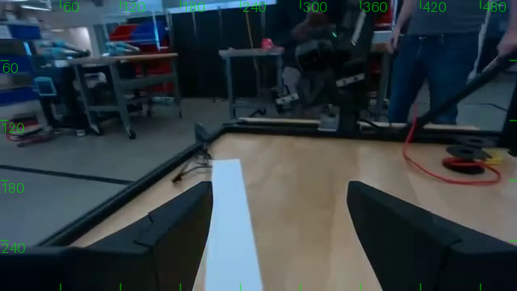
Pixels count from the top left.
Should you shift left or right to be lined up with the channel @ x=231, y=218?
left
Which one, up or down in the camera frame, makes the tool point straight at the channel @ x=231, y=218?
down
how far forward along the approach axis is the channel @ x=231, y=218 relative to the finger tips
163 mm
